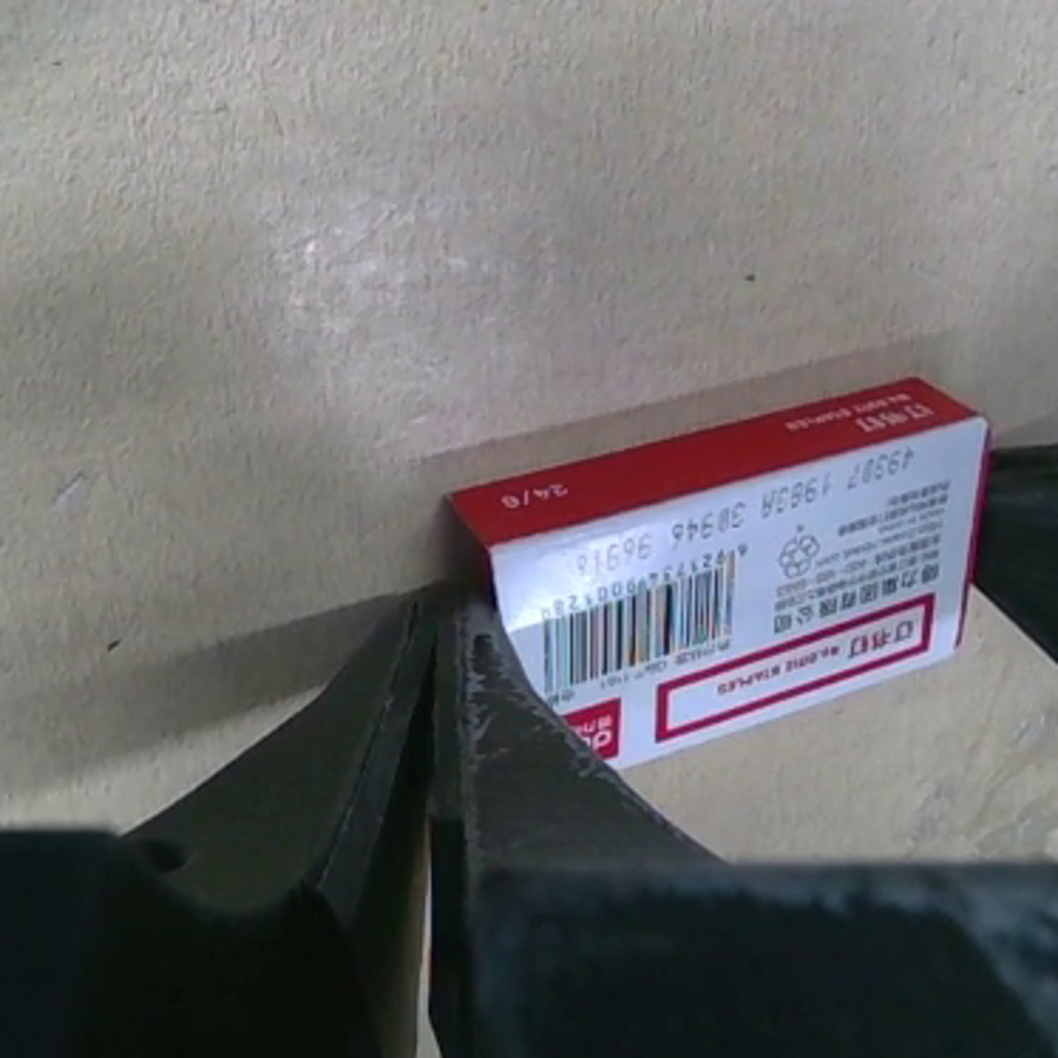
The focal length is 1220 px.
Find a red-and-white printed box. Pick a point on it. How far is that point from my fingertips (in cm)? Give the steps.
Where the fingertips would meet: at (442, 615), depth ≈ 14.8 cm
Red-and-white printed box: at (733, 565), depth ≈ 14.7 cm
Forward = object depth − fingertip depth = 14.7 − 14.8 = -0.1 cm
Right of the fingertips ≈ 3.5 cm
Down from the fingertips ≈ -0.6 cm
Total distance = √(forward² + right² + down²) = √((-0.1)² + 3.5² + (-0.6)²) = 3.6 cm
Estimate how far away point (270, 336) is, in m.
0.129
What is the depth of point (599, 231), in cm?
13.9
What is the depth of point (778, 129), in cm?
14.3
